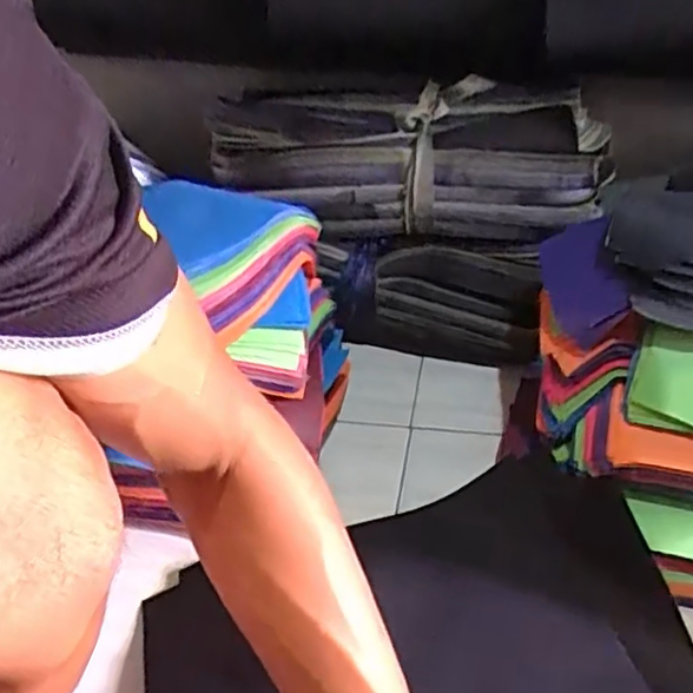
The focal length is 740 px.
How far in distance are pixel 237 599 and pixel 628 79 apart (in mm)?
752

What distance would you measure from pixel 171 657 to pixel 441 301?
441 mm

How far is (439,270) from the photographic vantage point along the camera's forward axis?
797 mm

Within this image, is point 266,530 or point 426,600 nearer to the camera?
point 266,530

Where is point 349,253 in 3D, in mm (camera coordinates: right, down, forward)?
(4, -103, 840)

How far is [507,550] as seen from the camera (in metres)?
0.61

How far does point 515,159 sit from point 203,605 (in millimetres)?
531

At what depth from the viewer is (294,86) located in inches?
34.31

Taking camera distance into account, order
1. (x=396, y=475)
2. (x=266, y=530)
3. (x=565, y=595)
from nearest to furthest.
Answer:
(x=266, y=530)
(x=565, y=595)
(x=396, y=475)

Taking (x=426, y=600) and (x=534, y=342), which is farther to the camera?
(x=534, y=342)

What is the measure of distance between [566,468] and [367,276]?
0.31 meters

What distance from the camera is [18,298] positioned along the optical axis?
180 millimetres

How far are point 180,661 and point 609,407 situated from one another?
38.9 centimetres

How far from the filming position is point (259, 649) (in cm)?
37.5

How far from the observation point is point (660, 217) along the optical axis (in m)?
0.64

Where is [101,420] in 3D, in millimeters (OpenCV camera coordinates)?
(-79, 24, 244)

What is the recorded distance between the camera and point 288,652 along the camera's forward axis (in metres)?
0.36

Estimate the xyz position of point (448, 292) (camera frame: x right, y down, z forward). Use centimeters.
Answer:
(11.0, -5.7, 79.7)

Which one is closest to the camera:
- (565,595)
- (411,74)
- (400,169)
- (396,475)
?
(565,595)

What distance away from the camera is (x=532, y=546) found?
0.61m

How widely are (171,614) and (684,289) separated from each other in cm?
47.0

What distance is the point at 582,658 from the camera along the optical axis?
21.40 inches
